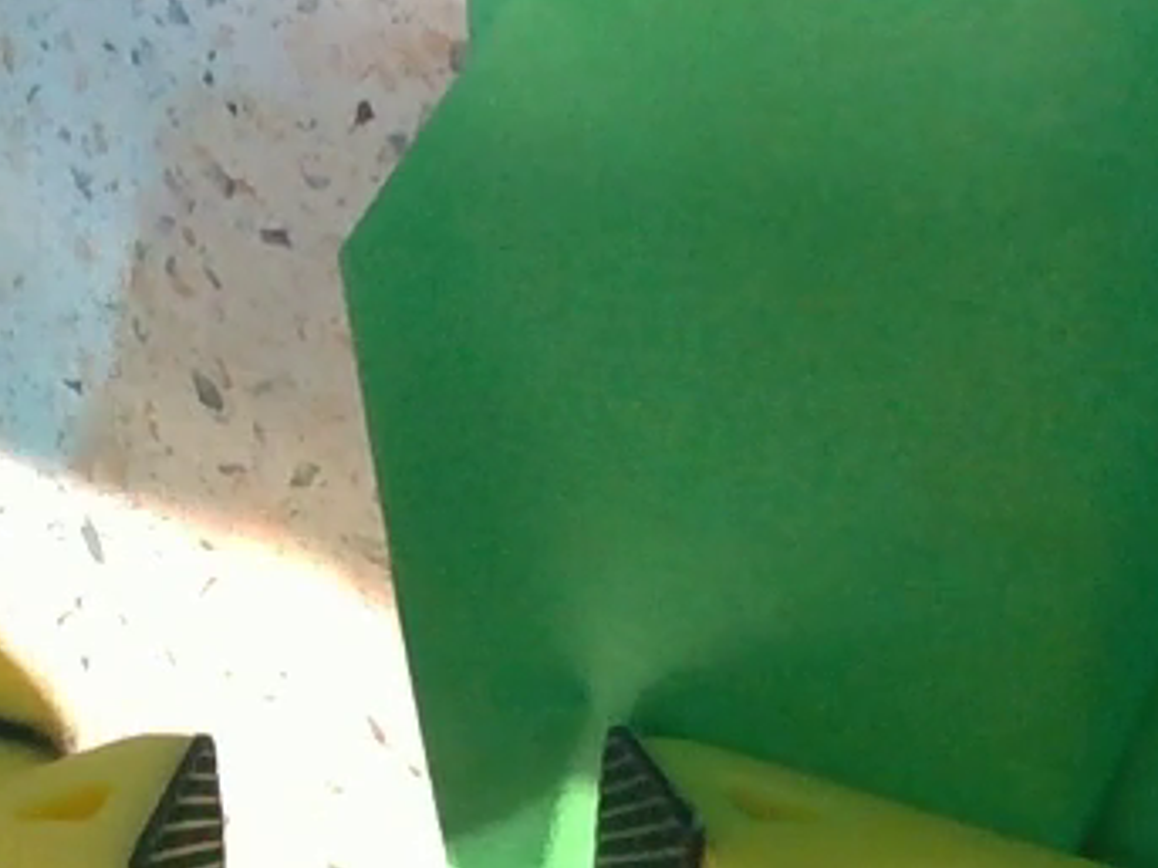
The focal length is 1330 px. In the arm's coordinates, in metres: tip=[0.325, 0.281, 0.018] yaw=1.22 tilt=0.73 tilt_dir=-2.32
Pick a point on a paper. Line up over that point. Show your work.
Paper: at (899, 160)
Spot straight below the gripper: (487, 749)
Error right in the picture ≈ 0.029 m
Error up in the picture ≈ 0.046 m
Picture right, in the arm's axes = (cos(yaw), sin(yaw)) = (cos(1.22), sin(1.22)) = (0.344, 0.939)
Picture up, in the arm's axes = (-sin(yaw), cos(yaw)) = (-0.939, 0.344)
Move = error right * picture right + error up * picture up = 0.029 * (0.344, 0.939) + 0.046 * (-0.939, 0.344) = (-0.033, 0.043) m
New position = tip + move = (0.325, 0.281) + (-0.033, 0.043) = (0.292, 0.324) m
Distance to move = sqrt((-0.033)^2 + 0.043^2) = 0.054 m
Already lined up (within 0.02 m)? 0.054 >= 0.02, so no
